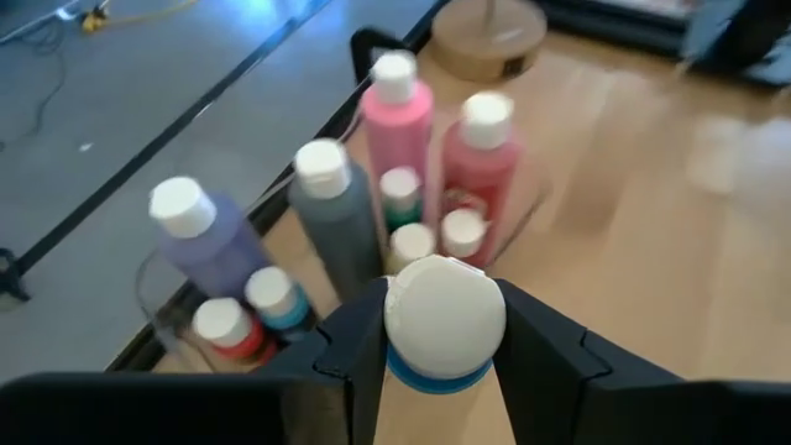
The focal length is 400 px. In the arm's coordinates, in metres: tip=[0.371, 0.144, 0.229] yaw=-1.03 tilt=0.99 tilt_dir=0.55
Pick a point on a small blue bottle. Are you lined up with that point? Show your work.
Small blue bottle: pixel (446, 334)
Spot straight below the gripper: (436, 296)
Offset right in the picture: about 0.000 m
Offset up in the picture: about -0.017 m
Picture right, in the arm's axes = (cos(yaw), sin(yaw)) = (cos(-1.03), sin(-1.03)) = (0.515, -0.857)
Picture up, in the arm's axes = (-sin(yaw), cos(yaw)) = (0.857, 0.515)
Move = offset right * picture right + offset up * picture up = 0.000 * (0.515, -0.857) + (-0.017) * (0.857, 0.515) = (-0.015, -0.009) m
Target = tip + move = (0.371, 0.144) + (-0.015, -0.009) = (0.356, 0.135) m
Distance to move = sqrt((-0.015)^2 + (-0.009)^2) = 0.017 m
Lined up (within 0.02 m)? 0.017 < 0.02, so yes
